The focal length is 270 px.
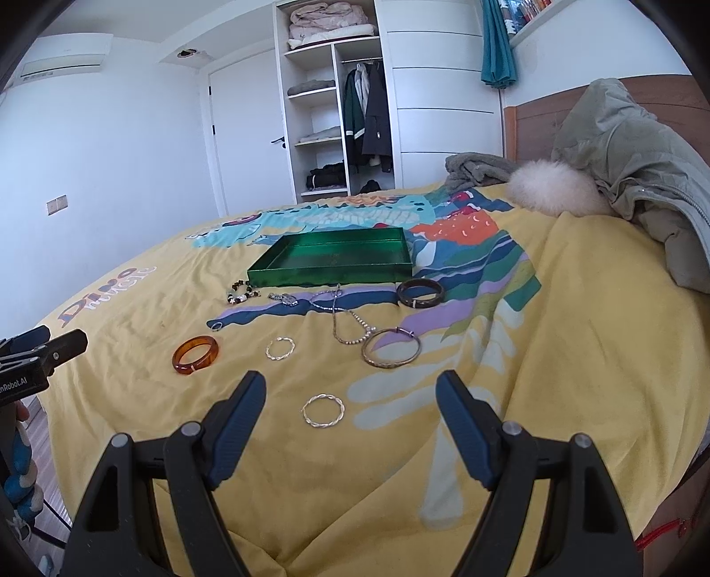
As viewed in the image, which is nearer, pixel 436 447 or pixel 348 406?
pixel 436 447

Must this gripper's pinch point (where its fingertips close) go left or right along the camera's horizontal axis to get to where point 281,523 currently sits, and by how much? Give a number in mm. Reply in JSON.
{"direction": "left", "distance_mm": 55}

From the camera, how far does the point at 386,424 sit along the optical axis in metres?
0.224

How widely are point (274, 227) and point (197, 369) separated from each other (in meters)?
0.664

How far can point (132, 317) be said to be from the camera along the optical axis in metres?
0.441

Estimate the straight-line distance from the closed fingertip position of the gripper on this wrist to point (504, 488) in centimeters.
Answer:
9.1

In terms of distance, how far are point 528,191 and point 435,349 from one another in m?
0.431

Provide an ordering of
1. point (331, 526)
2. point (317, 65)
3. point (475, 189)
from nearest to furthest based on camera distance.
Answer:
1. point (331, 526)
2. point (475, 189)
3. point (317, 65)

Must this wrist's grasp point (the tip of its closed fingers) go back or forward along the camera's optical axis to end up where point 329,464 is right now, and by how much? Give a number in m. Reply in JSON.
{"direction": "forward", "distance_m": 0.069}

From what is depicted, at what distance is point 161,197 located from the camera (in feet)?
5.892

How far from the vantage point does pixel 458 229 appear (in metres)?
0.579

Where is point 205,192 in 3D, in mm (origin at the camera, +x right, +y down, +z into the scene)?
(-1491, -1086, 2352)

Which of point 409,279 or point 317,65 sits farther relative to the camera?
point 317,65

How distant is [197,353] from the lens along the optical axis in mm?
341

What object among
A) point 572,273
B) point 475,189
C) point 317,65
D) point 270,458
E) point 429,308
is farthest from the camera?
point 317,65

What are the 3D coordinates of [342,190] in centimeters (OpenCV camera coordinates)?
(-6.2, -76.1, 181.1)

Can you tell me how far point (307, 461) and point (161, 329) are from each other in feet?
1.224

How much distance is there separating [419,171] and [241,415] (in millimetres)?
1786

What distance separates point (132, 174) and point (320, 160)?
160.2 centimetres

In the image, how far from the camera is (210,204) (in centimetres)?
245.0

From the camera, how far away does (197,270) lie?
24.53 inches

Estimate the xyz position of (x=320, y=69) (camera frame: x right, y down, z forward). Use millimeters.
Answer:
(-256, -1922, 1668)

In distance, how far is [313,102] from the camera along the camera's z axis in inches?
67.24

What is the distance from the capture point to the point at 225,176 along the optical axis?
2.377 meters

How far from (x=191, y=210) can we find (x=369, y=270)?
247.5 cm

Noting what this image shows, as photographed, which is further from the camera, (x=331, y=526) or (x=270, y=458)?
(x=270, y=458)

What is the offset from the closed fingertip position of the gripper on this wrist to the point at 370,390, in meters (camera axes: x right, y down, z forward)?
(0.018, 0.055, 0.132)
